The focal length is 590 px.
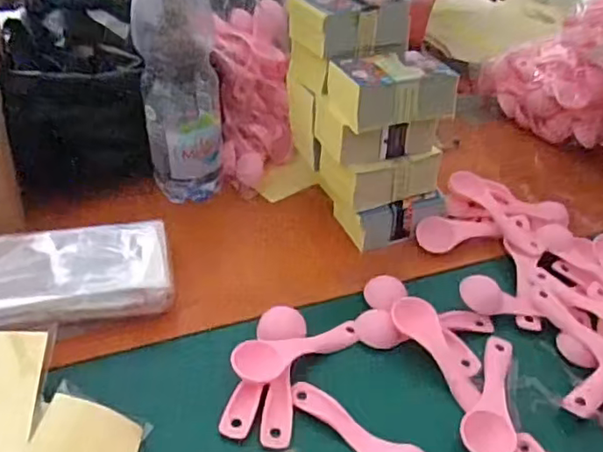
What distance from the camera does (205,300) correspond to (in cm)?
47.7

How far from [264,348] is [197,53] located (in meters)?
0.248

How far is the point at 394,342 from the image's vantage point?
0.453 m

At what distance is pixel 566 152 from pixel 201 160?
1.405 ft

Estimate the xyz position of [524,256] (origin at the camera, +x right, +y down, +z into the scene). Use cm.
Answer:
(20.0, 2.7, 52.4)

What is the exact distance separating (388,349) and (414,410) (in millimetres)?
52

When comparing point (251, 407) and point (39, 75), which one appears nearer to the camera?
point (251, 407)

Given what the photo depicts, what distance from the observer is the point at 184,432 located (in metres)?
0.390

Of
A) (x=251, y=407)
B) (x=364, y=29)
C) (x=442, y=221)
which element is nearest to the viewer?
(x=251, y=407)

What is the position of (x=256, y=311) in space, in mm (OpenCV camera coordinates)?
(-36, 68, 473)

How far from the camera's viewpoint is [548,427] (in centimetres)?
41.1

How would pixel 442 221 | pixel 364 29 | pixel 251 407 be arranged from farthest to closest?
pixel 442 221 > pixel 364 29 > pixel 251 407

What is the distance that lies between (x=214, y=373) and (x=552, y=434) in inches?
9.50

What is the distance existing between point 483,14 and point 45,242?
804 mm

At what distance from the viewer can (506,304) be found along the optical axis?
0.481 metres

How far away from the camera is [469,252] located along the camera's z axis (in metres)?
0.538

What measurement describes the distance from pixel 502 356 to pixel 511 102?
0.409 meters

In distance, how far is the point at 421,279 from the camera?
51.9 centimetres

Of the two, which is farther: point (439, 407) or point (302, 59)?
point (302, 59)

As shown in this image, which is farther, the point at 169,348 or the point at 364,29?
the point at 364,29

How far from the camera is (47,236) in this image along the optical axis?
1.553 ft

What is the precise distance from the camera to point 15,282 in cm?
44.5

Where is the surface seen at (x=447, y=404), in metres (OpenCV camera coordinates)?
(0.103, 0.126, 0.413)
